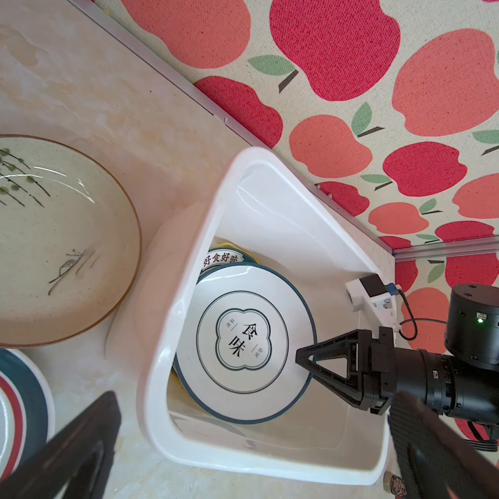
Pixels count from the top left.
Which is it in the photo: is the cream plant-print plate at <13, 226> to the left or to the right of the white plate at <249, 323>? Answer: Left.
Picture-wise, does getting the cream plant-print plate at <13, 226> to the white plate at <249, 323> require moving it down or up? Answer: Down.
